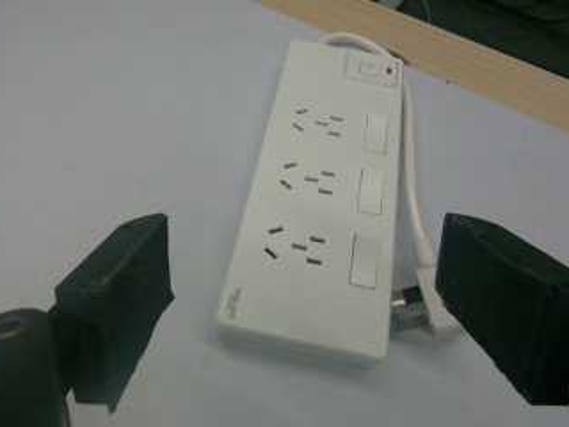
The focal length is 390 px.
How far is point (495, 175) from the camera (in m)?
0.269
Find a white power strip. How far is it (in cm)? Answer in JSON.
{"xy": [319, 194], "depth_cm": 22.4}
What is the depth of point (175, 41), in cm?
31.6
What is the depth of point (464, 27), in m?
1.373
